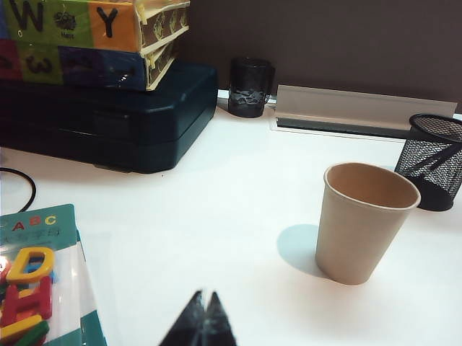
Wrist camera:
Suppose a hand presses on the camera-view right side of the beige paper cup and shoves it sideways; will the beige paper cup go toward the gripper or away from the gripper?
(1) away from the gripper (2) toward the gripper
(2)
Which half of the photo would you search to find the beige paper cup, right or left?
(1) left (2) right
(2)
